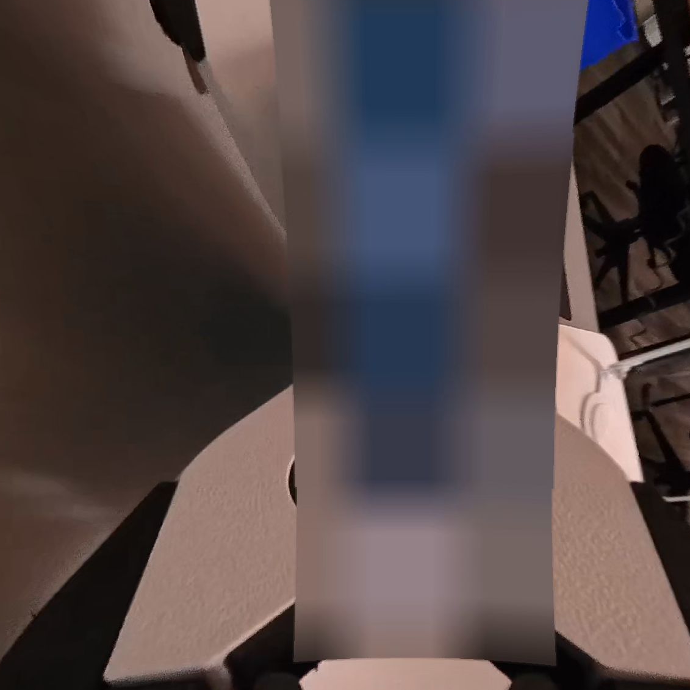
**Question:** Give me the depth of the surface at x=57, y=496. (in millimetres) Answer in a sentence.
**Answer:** Along the camera's viewing axis, the surface at x=57, y=496 is 189 mm out.

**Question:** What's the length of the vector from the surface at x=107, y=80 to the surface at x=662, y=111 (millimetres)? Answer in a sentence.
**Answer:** The straight-line distance between the surface at x=107, y=80 and the surface at x=662, y=111 is 5516 mm.

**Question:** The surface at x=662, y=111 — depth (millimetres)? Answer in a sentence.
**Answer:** Looking through the camera, the surface at x=662, y=111 is about 4476 mm away.

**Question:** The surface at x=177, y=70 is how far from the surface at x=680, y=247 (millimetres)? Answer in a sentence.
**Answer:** The estimated distance from the surface at x=177, y=70 to the surface at x=680, y=247 is 1852 mm.

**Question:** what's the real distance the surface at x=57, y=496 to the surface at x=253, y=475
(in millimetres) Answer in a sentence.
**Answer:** The segment joining the surface at x=57, y=496 and the surface at x=253, y=475 has a length of 133 mm.

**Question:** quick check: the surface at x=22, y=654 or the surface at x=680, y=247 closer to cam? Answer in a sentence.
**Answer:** The surface at x=22, y=654 and the surface at x=680, y=247 differ in depth, and the closer of them is the surface at x=22, y=654.

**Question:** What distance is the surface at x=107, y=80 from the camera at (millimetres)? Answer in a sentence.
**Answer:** The surface at x=107, y=80 lies at roughly 264 mm from the camera.

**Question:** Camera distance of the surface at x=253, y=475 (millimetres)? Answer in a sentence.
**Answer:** The surface at x=253, y=475 is at a depth of 94 mm.

